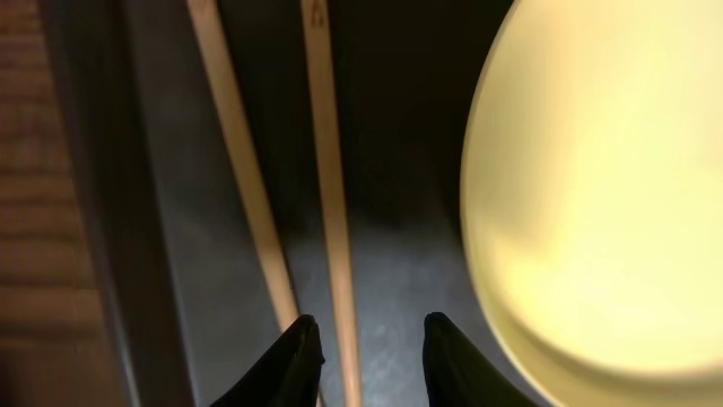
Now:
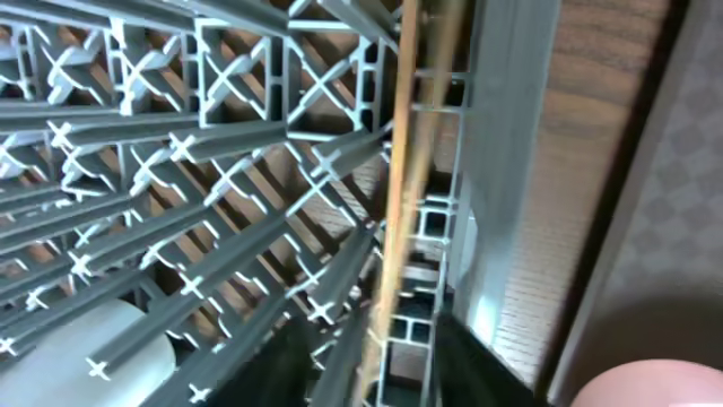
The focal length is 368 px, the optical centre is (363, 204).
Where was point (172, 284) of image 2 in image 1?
out of view
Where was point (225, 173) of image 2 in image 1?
out of view
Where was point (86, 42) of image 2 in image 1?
out of view
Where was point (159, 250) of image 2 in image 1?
out of view
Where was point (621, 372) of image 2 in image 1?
out of view
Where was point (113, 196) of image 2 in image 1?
out of view
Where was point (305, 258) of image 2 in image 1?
out of view
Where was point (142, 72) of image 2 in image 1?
out of view
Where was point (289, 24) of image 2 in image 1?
out of view
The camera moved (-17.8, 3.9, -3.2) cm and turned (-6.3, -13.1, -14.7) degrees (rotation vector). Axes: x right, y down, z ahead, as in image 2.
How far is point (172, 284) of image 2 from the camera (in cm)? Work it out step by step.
Same point in image 1: out of view, so can't triangulate
Depth by eye ≈ 25.3 cm
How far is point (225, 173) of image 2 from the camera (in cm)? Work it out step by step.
Same point in image 1: out of view, so can't triangulate
Depth by eye ≈ 20.8 cm
